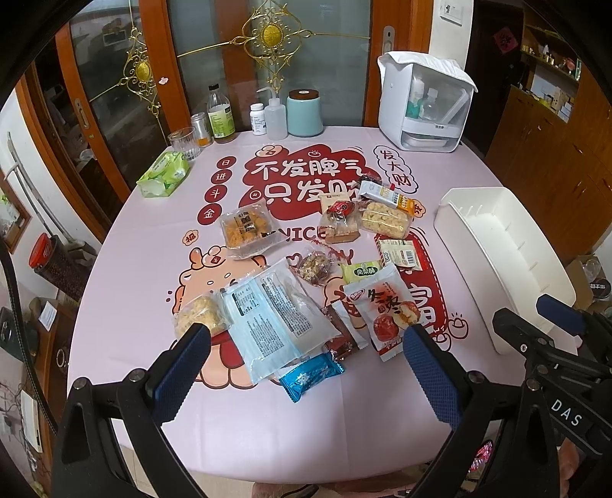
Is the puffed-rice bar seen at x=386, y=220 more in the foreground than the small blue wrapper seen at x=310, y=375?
no

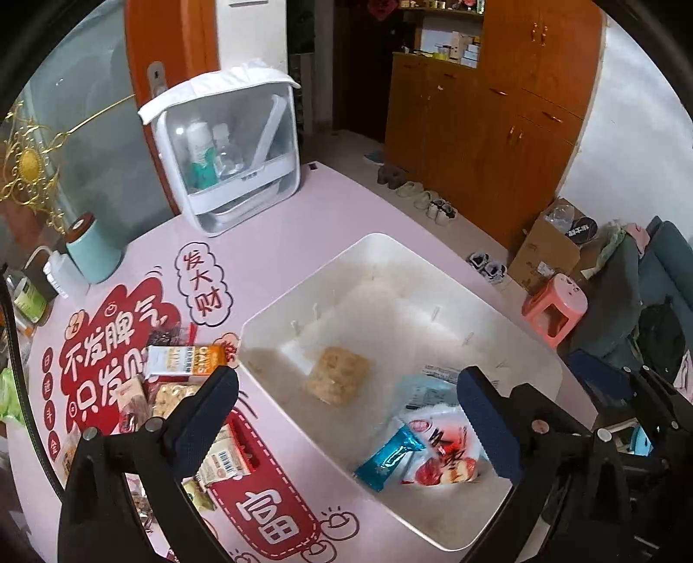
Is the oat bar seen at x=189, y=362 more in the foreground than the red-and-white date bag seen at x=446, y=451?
no

